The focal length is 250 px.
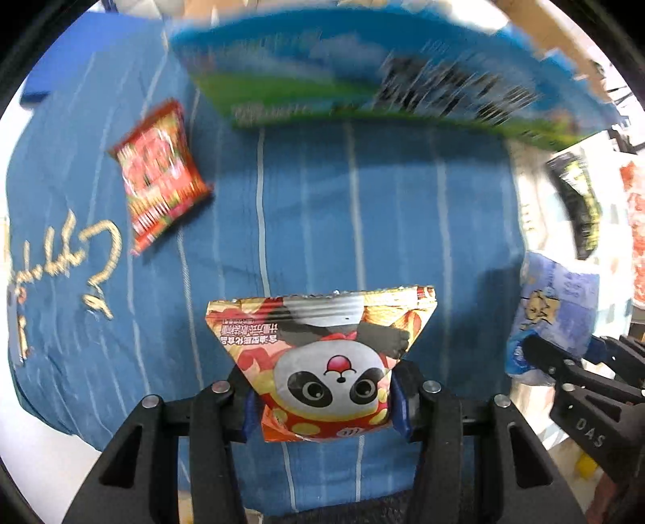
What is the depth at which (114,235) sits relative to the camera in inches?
6.68

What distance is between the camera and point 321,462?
7.15 inches

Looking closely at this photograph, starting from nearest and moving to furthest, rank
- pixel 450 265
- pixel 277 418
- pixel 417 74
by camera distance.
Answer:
pixel 277 418, pixel 417 74, pixel 450 265

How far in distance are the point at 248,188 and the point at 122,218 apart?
0.437 ft

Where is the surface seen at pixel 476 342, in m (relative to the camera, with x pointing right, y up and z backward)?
(0.128, -0.057, -0.174)

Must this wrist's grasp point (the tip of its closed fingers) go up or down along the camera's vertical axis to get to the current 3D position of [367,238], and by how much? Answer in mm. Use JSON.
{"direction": "up", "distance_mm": 59}

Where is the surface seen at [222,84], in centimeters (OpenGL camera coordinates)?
(-6.1, 11.4, -10.7)

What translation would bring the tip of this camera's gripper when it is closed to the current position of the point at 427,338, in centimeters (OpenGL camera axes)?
(7.9, -1.5, -4.3)

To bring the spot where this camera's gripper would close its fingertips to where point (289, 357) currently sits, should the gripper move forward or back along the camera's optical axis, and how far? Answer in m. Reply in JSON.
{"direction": "back", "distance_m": 0.054}

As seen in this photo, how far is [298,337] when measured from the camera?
7.8 centimetres

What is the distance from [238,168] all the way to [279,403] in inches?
6.35

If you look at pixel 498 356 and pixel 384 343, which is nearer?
pixel 384 343

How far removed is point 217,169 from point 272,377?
0.160 m

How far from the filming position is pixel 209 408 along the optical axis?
0.202 feet

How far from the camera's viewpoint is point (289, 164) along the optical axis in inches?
6.55

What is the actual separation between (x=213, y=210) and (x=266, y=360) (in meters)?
0.136

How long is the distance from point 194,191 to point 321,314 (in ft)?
0.458

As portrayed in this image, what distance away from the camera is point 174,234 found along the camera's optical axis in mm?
171

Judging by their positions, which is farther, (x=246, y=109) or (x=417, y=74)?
(x=246, y=109)

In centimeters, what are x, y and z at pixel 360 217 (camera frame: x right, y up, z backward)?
(2.6, 3.9, -16.8)

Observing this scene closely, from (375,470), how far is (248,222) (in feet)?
0.826

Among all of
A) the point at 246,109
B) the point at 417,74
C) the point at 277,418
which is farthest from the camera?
the point at 246,109

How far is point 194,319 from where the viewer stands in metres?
0.175

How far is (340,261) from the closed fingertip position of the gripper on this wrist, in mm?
60

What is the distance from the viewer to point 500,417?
0.053 meters

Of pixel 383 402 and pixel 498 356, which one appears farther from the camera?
pixel 498 356

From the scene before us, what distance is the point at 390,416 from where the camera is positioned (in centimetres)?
7.8
